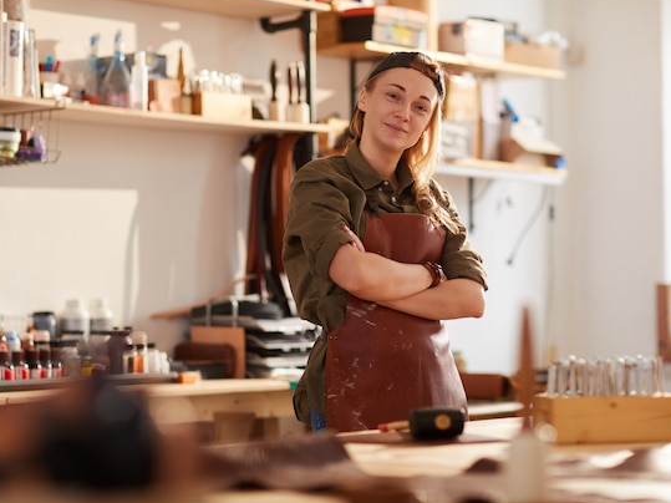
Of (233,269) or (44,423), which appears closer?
(44,423)

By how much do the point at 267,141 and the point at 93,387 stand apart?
3.57 meters

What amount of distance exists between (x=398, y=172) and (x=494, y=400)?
6.24ft

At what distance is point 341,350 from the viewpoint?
272 centimetres

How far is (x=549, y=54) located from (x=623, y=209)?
0.90 meters

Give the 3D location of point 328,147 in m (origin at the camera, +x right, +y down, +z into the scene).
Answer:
(-0.03, -0.39, 4.80)

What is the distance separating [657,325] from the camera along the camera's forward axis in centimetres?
578

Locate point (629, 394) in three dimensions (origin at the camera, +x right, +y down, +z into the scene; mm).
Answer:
(510, 248, 2206)

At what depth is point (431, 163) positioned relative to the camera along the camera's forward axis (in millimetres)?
2989

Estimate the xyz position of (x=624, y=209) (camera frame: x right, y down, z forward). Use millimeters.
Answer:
(1379, -199, 6064)

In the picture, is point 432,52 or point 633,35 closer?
point 432,52

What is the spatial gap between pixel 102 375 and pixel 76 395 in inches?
1.2

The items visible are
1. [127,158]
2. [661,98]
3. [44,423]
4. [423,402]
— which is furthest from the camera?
[661,98]

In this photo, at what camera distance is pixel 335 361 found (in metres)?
2.72

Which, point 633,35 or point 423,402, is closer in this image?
point 423,402

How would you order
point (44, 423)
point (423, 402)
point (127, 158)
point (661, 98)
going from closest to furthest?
point (44, 423), point (423, 402), point (127, 158), point (661, 98)

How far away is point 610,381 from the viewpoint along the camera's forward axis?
86.7 inches

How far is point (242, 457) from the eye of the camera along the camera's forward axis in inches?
67.4

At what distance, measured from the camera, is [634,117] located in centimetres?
604

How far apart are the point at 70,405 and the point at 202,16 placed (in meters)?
3.67

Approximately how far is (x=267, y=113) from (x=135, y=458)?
11.8ft

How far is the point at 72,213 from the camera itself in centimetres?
428

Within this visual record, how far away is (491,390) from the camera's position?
4.64 meters
